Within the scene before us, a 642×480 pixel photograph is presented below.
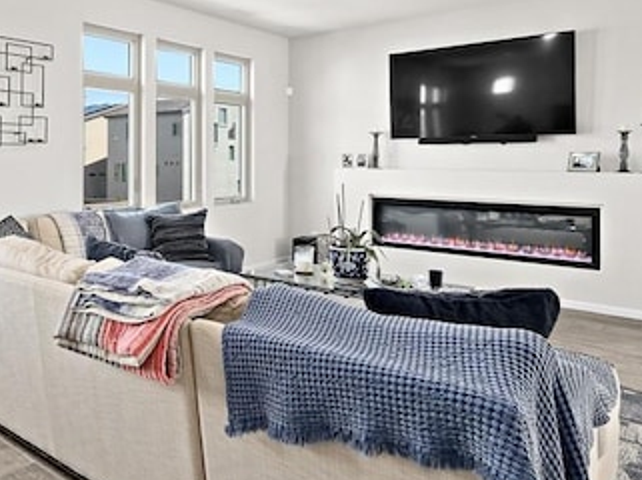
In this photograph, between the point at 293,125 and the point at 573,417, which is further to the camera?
the point at 293,125

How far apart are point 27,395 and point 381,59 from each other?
16.6 ft

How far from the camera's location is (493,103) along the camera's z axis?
19.1ft

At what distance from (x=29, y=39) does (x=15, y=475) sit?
306 cm

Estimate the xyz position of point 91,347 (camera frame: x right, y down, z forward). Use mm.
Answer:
(-768, 354, 2004)

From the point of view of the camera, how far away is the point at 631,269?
5.36 metres

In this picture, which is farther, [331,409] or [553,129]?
[553,129]

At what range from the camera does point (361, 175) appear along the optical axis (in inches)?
256

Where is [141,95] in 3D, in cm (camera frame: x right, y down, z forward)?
(-161, -129, 518)

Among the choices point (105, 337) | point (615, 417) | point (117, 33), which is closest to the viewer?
point (105, 337)

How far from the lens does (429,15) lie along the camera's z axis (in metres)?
6.09

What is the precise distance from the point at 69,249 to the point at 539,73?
421 cm

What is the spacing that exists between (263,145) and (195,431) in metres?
5.16

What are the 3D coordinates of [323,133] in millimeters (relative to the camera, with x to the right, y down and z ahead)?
(-4, -1221, 6947)

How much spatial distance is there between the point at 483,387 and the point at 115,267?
1.33m

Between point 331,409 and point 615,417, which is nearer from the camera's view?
point 331,409

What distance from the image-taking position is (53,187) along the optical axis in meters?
4.40

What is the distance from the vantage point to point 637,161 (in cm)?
545

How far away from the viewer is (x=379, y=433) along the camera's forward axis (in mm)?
1501

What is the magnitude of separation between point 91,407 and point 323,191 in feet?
16.5

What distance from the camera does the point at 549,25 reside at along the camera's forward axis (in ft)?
18.3

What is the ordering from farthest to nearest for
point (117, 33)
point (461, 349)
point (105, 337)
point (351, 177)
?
point (351, 177) > point (117, 33) > point (105, 337) > point (461, 349)

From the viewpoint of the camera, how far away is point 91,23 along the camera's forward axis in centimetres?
457
